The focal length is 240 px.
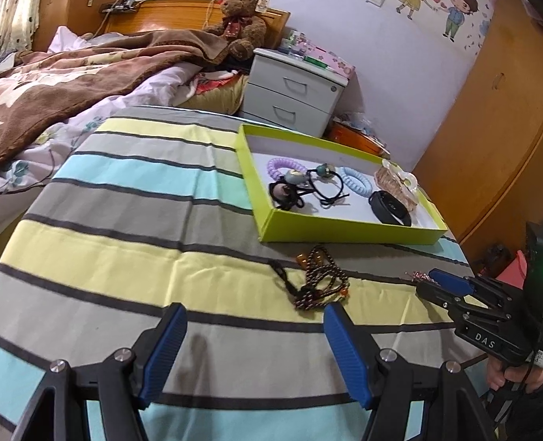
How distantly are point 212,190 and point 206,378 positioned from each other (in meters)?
0.158

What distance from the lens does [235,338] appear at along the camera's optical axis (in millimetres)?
132

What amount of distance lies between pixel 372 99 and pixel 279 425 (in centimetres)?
150.2

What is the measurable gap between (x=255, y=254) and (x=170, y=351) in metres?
0.108

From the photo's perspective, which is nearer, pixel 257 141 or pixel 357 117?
pixel 257 141

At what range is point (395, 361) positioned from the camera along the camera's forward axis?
0.222 feet

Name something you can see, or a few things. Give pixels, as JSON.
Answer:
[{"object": "bead bracelet", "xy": [317, 283]}]

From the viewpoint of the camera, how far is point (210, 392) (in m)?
0.103

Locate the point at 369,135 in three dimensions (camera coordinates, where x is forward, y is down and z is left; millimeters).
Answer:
(1249, -490, -560)

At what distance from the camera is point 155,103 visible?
501 mm

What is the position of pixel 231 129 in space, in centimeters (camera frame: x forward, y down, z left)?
(32.2, -12.9, 5.4)

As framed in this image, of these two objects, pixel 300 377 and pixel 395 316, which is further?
pixel 395 316

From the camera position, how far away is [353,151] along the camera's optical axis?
336 mm

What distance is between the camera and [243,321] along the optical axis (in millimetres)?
141

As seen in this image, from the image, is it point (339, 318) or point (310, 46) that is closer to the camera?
point (339, 318)

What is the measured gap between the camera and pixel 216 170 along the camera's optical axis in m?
0.240

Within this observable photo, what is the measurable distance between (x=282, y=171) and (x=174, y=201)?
0.432 ft

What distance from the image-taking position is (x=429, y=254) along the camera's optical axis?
277 millimetres
